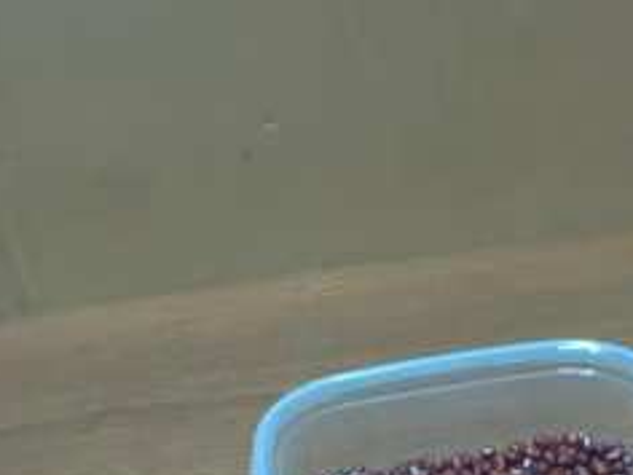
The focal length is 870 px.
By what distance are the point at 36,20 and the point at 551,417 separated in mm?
401

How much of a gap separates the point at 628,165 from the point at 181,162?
31.5cm

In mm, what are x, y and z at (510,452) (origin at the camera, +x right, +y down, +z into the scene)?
(79, 87, 347)

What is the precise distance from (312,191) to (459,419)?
28.7cm

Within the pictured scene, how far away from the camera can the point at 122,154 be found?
23.46 inches

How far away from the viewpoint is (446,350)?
0.506 meters

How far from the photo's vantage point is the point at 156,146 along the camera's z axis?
59.6 cm

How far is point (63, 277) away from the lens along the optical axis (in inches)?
24.69

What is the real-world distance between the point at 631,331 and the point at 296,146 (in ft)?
0.818

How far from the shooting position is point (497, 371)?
1.148ft

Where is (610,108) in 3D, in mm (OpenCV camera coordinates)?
(202, -88, 607)

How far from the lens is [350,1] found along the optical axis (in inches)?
22.37

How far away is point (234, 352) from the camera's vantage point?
21.10 inches

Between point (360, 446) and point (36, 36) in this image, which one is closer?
point (360, 446)

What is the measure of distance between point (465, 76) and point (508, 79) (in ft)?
0.097

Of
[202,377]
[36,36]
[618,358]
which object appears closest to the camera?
[618,358]

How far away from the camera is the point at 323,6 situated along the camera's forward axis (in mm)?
569

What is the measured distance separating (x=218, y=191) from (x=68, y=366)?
0.514ft

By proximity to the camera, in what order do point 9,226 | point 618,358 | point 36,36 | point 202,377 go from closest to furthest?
point 618,358 → point 202,377 → point 36,36 → point 9,226

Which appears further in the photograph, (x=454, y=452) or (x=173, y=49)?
(x=173, y=49)

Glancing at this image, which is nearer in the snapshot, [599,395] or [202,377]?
[599,395]

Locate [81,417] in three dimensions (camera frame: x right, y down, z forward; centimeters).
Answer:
(-13.3, 10.2, 48.7)

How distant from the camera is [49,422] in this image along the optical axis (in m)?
0.488
